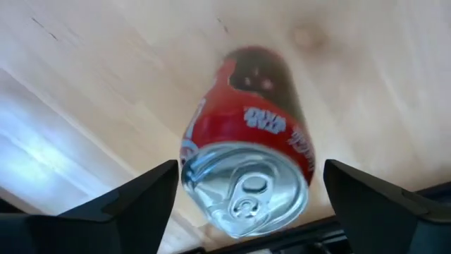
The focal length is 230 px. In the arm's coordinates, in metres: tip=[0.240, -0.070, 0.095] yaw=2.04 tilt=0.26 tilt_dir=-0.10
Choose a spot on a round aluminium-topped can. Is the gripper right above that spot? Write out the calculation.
Round aluminium-topped can: pixel (248, 156)
Where the gripper would land: (248, 169)
Gap right in the picture ≈ -0.001 m
Gap up in the picture ≈ 0.014 m
Picture right, in the arm's axes = (cos(yaw), sin(yaw)) = (cos(2.04), sin(2.04)) = (-0.452, 0.892)
Picture up, in the arm's axes = (-sin(yaw), cos(yaw)) = (-0.892, -0.452)
Move = gap right × picture right + gap up × picture up = -0.001 × (-0.452, 0.892) + 0.014 × (-0.892, -0.452) = (-0.012, -0.007) m
New position = tip + move = (0.240, -0.070) + (-0.012, -0.007) = (0.228, -0.077) m
Distance to move = √((-0.012)² + (-0.007)²) = 0.014 m
Lined up (within 0.02 m)? 0.014 < 0.02, so yes
